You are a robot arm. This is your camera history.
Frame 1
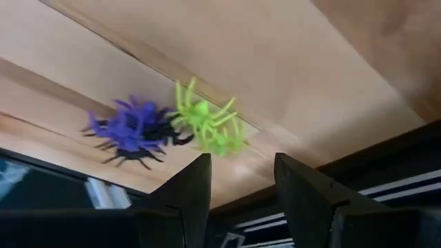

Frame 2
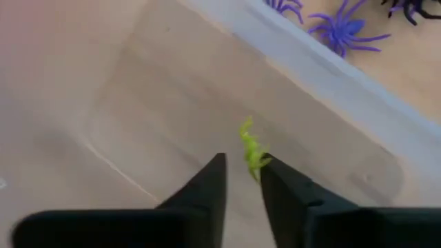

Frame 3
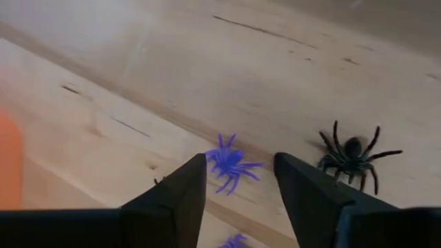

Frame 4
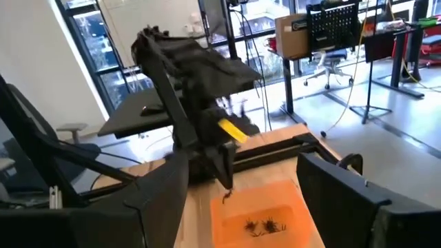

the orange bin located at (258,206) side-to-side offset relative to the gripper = Right: 3 inches
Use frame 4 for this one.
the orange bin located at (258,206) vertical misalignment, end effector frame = Down: 12 inches
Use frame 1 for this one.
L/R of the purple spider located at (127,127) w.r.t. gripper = Left
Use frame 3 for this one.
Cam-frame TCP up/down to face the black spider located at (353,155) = Up
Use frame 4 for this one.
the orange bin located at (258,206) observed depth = 20 inches
